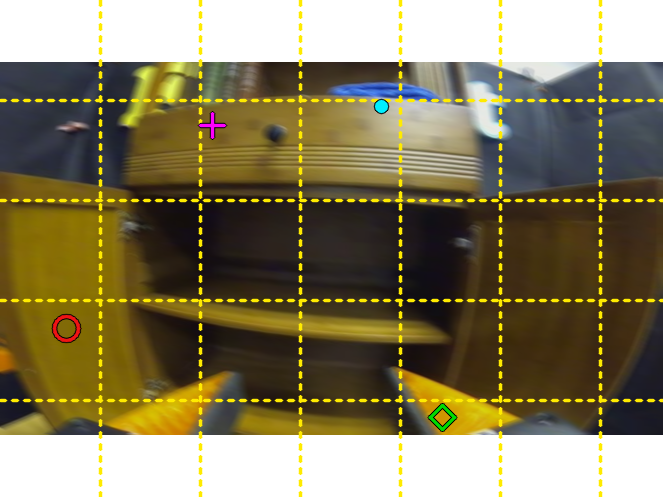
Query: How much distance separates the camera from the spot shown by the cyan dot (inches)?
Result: 11.4 inches
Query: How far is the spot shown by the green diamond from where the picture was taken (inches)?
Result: 3.6 inches
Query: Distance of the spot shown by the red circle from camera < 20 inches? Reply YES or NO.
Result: YES
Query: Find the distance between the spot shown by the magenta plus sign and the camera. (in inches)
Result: 12.2 inches
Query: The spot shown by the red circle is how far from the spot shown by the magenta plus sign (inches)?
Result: 13.7 inches
